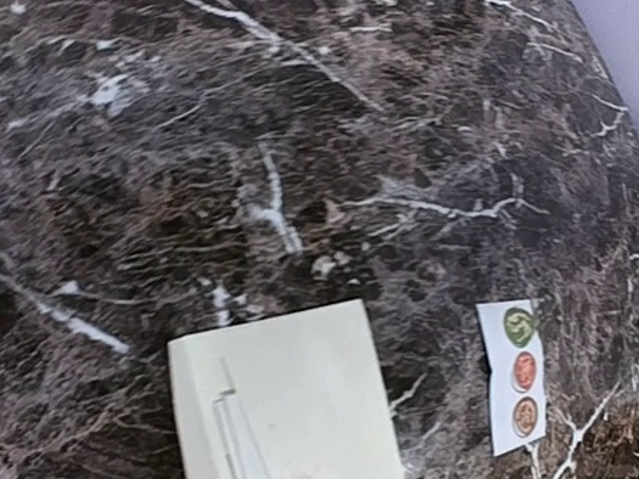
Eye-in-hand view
Out of the spot at pixel (x=493, y=119) and the spot at pixel (x=223, y=215), the one further from the camera is the spot at pixel (x=493, y=119).
The distance between the lens and the spot at pixel (x=303, y=241) is 0.289m.
Depth-wise, of the spot at pixel (x=161, y=383) and the spot at pixel (x=547, y=33), the nearer is the spot at pixel (x=161, y=383).
The camera sees the spot at pixel (x=434, y=30) at a depth of 0.418m.
The spot at pixel (x=343, y=32) has a depth from the camera of 0.356m.
